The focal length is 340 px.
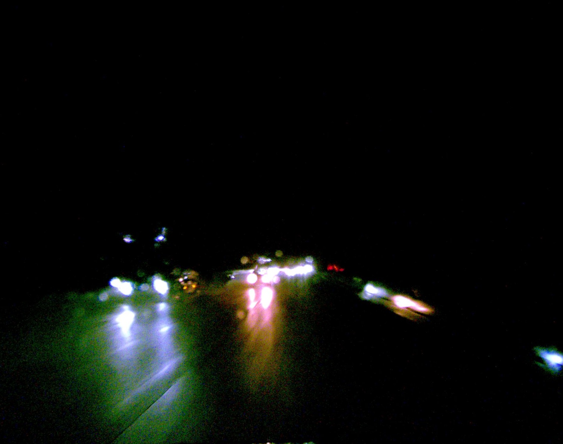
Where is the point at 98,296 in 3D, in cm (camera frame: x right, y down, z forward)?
(-1176, 484, 2190)

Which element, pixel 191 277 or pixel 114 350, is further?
pixel 191 277

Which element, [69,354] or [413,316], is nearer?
[69,354]

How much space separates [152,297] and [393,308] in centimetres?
1224

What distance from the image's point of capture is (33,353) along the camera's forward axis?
717cm

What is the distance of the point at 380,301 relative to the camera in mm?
12187

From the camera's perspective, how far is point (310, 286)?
2581 cm

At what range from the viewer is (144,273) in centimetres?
1737

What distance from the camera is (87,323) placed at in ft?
36.7

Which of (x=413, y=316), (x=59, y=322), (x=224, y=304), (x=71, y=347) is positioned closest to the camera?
(x=71, y=347)

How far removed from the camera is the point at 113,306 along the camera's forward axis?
638 inches

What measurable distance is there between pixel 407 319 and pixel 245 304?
8128 millimetres

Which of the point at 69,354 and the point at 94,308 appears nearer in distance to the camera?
the point at 69,354

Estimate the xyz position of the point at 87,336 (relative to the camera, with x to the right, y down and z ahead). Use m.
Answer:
(-5.12, 3.03, 8.85)

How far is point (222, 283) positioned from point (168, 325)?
60.5 ft

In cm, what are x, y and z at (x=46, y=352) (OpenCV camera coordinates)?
(-508, 283, 723)

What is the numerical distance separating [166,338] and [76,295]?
18662mm

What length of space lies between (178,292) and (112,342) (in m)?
10.5

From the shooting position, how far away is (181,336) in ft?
27.4

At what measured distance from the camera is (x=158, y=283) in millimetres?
17265

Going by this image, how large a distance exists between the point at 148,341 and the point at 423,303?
682 cm

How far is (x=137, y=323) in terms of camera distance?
423 inches

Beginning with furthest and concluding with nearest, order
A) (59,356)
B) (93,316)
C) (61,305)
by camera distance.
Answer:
(61,305), (93,316), (59,356)
